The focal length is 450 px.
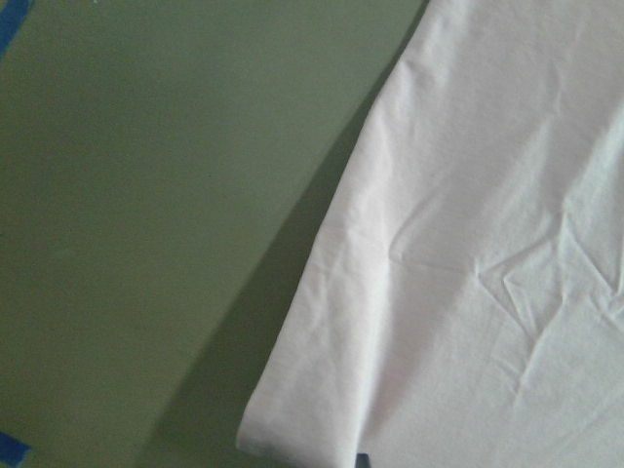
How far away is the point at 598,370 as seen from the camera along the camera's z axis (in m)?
0.19

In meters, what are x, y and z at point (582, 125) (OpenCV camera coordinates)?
(0.120, -0.050, 0.201)

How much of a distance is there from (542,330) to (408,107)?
11.2 centimetres

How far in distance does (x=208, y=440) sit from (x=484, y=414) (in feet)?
0.37

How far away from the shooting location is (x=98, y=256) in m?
0.19

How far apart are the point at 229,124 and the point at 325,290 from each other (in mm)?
81

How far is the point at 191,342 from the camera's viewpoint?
0.19m

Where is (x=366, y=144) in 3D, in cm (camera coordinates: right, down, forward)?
(2.3, -4.0, 19.5)

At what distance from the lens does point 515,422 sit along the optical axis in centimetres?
18.9

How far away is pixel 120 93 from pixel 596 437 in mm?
249

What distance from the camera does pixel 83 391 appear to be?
0.598 ft

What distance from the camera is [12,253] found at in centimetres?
18.5

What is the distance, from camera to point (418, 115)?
19.8 centimetres

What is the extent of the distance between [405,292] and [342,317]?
1.15 inches

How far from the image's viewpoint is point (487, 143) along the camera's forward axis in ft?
0.65

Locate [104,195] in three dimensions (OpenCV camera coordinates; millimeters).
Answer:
(-86, -17, 189)

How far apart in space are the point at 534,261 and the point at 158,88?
7.00 inches

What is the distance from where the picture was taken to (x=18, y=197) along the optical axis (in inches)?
7.35
